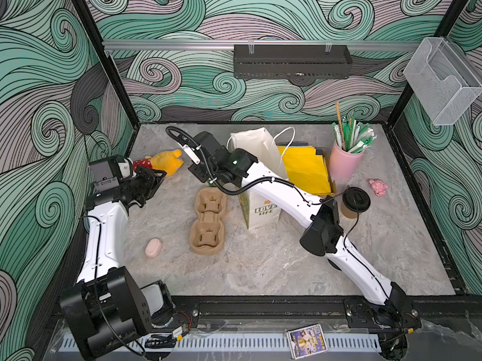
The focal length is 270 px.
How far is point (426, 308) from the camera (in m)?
0.757
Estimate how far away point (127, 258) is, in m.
0.848
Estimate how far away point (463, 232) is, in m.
0.859
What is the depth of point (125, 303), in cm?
40.7
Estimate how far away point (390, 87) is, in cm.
113.5
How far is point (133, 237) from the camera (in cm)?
89.2
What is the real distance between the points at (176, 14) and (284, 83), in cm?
49.1
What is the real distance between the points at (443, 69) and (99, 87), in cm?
123.5
